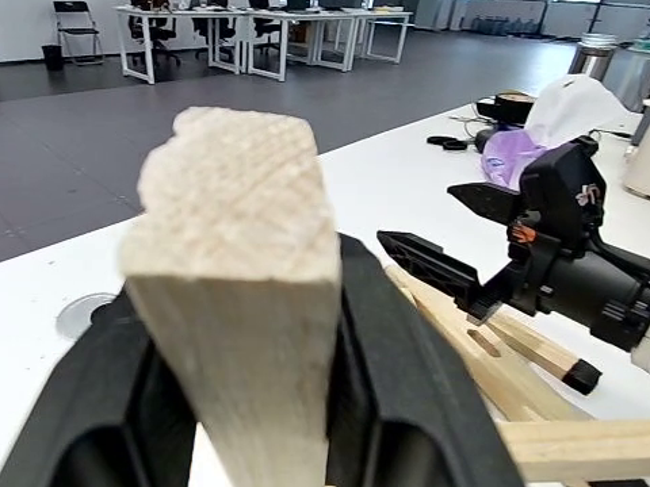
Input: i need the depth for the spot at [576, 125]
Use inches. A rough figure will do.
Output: 25 inches.
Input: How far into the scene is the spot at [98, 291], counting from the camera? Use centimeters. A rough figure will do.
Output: 36 centimeters.
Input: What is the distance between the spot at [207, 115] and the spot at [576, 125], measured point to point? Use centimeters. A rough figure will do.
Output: 69 centimeters.
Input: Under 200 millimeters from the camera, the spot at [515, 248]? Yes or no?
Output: No.
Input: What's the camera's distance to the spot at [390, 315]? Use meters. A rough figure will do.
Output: 0.06 meters.
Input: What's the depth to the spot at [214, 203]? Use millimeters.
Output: 60 millimeters.
